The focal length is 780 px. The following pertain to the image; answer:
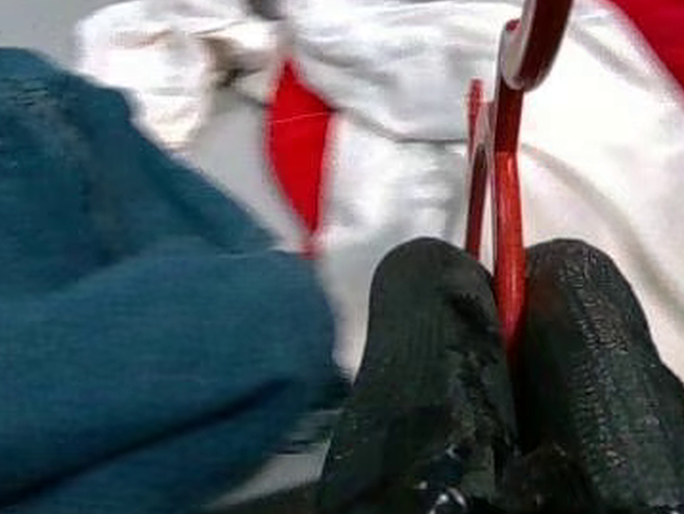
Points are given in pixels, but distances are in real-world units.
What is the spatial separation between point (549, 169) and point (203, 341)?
15.5cm

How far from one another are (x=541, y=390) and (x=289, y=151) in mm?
339

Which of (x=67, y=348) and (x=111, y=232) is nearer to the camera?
(x=67, y=348)

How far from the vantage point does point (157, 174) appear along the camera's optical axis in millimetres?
348

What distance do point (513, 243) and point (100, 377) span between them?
163mm

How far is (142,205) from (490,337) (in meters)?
0.27

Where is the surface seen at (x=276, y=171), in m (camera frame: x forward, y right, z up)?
(0.390, -0.032, 0.043)

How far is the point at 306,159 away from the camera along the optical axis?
1.278 ft

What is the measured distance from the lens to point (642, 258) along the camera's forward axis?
30.1 cm

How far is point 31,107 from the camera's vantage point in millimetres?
324

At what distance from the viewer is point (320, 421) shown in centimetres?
26.1

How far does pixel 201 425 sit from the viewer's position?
239mm

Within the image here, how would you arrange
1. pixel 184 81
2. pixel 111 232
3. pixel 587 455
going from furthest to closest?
pixel 184 81 > pixel 111 232 > pixel 587 455

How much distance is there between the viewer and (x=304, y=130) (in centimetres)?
40.8

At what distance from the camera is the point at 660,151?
0.34 meters

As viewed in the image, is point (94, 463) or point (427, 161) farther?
point (427, 161)

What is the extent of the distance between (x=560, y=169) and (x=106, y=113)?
19.9cm

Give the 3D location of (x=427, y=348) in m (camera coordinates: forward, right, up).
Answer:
(0.068, 0.008, -0.008)

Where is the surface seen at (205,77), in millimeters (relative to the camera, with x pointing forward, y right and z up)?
(465, -79, 106)

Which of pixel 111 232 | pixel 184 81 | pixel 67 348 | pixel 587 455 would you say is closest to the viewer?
pixel 587 455

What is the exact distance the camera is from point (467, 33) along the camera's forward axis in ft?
1.27

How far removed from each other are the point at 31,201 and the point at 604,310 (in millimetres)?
264

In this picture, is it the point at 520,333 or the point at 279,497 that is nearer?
the point at 520,333
